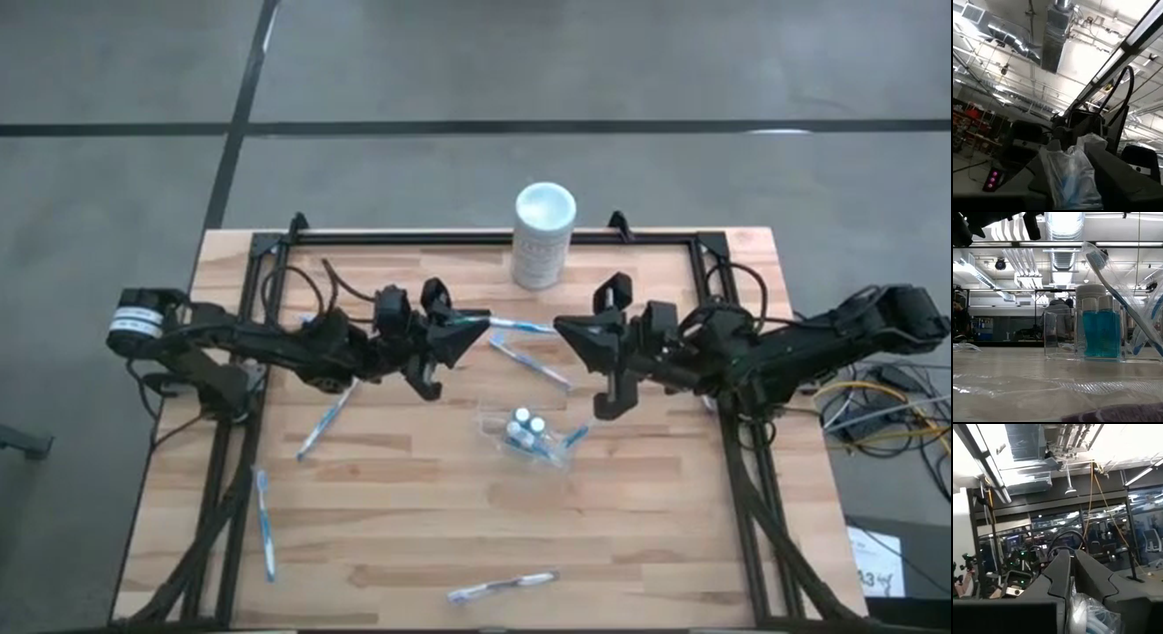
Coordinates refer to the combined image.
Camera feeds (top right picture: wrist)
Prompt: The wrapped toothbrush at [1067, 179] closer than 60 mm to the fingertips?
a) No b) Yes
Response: b

